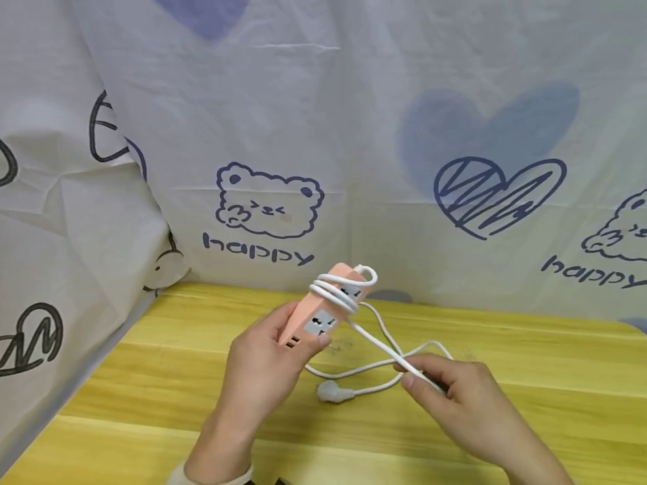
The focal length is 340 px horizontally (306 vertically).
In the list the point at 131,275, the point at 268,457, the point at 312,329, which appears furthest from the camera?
the point at 131,275

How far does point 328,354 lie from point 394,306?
0.191m

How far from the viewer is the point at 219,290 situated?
2.502 ft

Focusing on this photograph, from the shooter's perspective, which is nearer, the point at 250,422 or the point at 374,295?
the point at 250,422

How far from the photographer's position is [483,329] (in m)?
0.647

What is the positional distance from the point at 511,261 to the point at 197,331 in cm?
60.1

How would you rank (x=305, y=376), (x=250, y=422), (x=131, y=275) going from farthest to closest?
(x=131, y=275) → (x=305, y=376) → (x=250, y=422)

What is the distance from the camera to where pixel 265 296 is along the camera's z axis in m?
0.747

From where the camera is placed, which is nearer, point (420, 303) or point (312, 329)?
point (312, 329)

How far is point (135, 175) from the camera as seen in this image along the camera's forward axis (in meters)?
0.559

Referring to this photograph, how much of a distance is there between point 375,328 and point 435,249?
0.206 metres

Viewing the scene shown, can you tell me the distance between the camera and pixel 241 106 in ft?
1.541

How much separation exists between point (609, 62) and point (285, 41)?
1.228 ft

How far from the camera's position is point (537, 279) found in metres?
0.606

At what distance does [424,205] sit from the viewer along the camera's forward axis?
1.716 ft

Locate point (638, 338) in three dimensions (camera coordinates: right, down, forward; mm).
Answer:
(625, 212, 616)

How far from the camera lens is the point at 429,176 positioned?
48.3 centimetres

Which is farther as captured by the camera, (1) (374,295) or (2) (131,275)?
(1) (374,295)

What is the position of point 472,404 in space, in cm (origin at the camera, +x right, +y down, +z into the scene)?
(13.4, 16.1, 29.1)

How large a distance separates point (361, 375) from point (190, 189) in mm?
441

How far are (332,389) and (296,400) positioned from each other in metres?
0.059

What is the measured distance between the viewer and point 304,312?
0.398 meters

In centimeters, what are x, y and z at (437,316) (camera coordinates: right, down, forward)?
(24.0, 17.2, 68.7)
